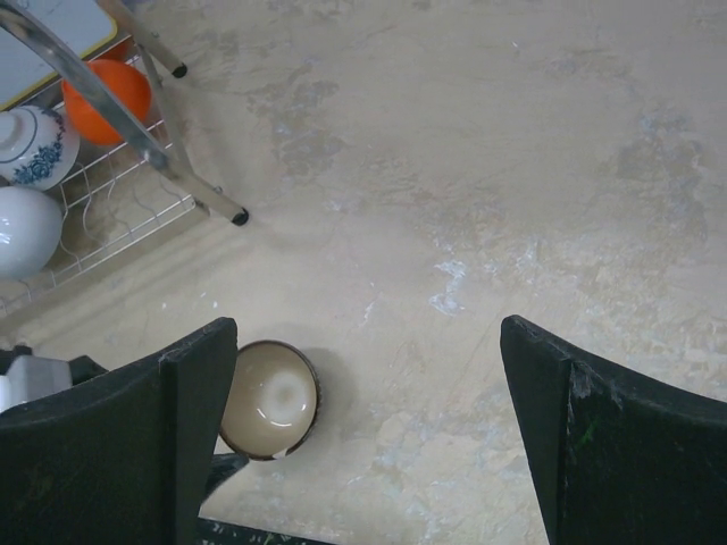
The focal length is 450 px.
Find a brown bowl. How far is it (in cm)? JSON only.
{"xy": [274, 400], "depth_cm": 48.4}
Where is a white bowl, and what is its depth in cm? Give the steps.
Pixel: (31, 218)
Edges: (31, 190), (31, 275)
Size in the image = 275 - 190 = 85 px
Actual size ≈ 10.3 cm
Depth = focal length · actual size / size in the image = 450 · 10.3 / 85 = 54.5 cm
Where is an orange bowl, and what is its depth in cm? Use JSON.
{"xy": [122, 78], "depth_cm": 53.9}
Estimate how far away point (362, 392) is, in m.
0.46
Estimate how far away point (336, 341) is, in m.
0.48
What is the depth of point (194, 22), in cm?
65.2
